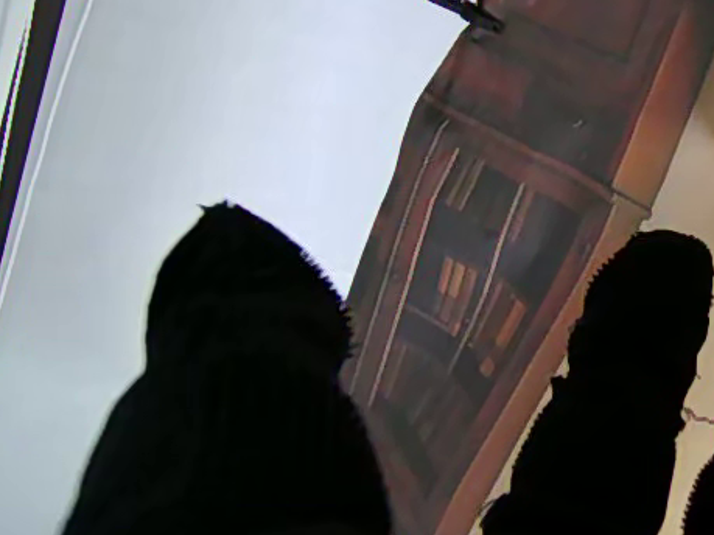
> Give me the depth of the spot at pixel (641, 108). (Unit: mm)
876 millimeters
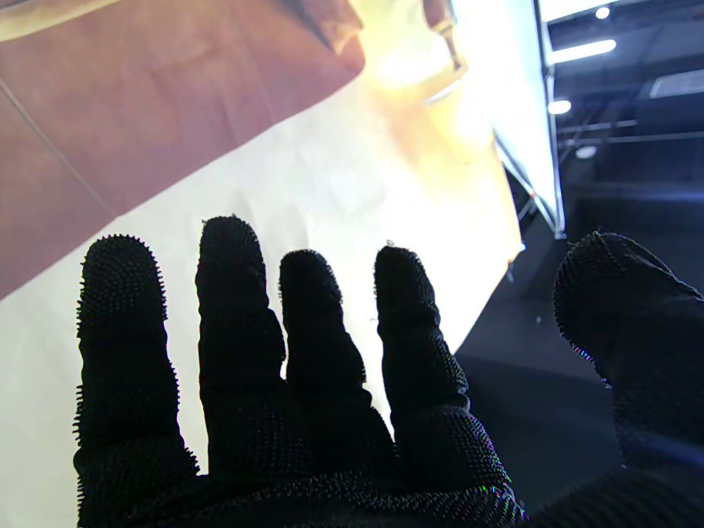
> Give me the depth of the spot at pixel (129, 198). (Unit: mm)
700 millimeters
